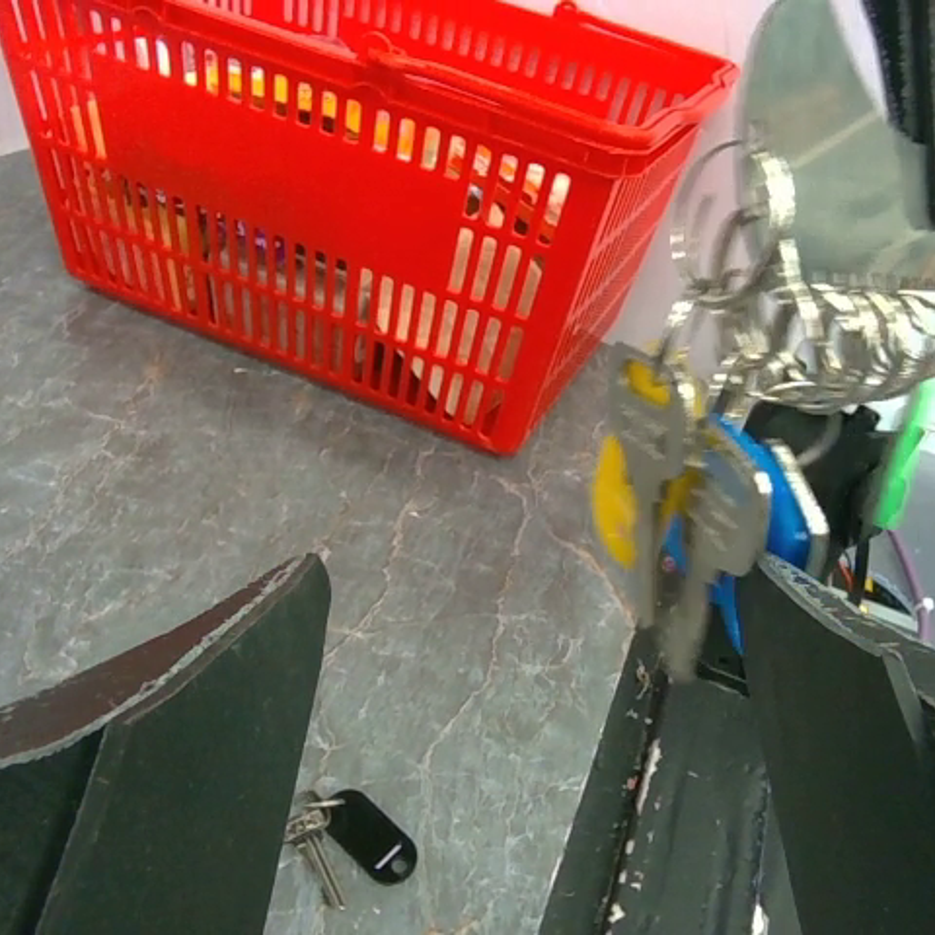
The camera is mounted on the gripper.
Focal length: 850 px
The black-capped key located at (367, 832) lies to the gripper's left.
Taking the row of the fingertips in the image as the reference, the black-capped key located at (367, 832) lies below it.
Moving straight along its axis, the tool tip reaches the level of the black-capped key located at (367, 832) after 2.7 cm.
